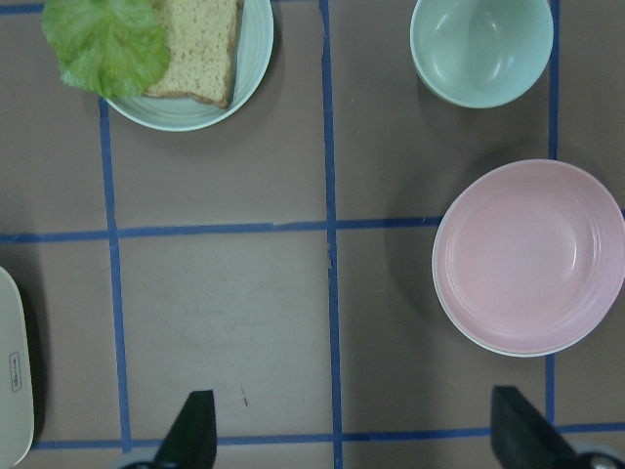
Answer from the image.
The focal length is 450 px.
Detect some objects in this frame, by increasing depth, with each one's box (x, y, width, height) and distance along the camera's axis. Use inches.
1. green lettuce leaf: [42, 0, 128, 99]; 17.9 in
2. bread slice: [146, 0, 97, 108]; 18.3 in
3. light green plate: [107, 0, 166, 132]; 18.7 in
4. light green bowl: [410, 0, 144, 108]; 18.8 in
5. white plastic container: [0, 268, 34, 201]; 19.1 in
6. pink bowl: [433, 159, 192, 198]; 19.5 in

